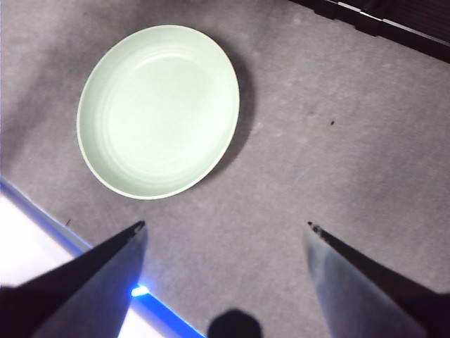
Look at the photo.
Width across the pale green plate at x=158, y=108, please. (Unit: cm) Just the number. 20.0
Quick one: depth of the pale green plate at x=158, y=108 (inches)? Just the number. 14.9
